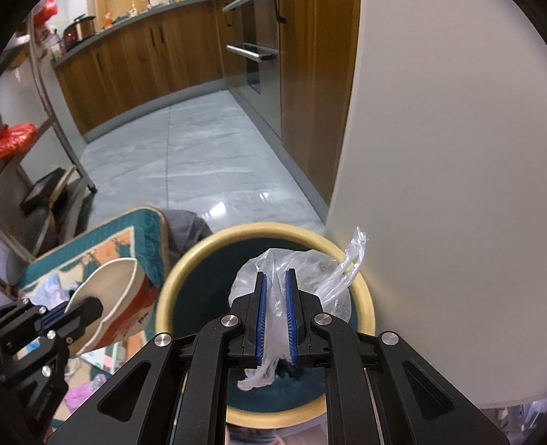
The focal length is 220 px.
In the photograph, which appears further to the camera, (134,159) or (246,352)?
(134,159)

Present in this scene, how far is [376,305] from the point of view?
233mm

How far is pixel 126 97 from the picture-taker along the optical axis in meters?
1.104

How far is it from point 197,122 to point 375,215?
116.5cm

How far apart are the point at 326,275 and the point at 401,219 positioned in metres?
0.089

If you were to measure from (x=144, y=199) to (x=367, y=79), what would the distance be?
0.825 m

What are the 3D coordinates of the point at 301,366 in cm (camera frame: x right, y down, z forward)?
(1.0, 5.1, 6.5)

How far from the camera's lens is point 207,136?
96.1 centimetres

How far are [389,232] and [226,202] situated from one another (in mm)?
577

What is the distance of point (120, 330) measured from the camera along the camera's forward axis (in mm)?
103

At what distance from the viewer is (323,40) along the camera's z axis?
28.2 centimetres

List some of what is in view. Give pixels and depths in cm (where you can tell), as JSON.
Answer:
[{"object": "round bin", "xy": [171, 295], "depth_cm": 24.3}, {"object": "crumpled clear plastic bag", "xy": [305, 270]}, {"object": "metal rack", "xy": [55, 127]}]

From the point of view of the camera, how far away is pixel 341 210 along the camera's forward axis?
0.834ft

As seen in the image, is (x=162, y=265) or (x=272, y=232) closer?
(x=272, y=232)

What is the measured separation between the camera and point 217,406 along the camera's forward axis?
4.1 centimetres

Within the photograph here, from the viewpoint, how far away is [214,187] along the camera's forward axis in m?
0.739

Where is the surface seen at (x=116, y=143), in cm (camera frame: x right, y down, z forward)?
(-101.7, -51.3, 107.6)

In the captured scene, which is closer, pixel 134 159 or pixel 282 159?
pixel 282 159
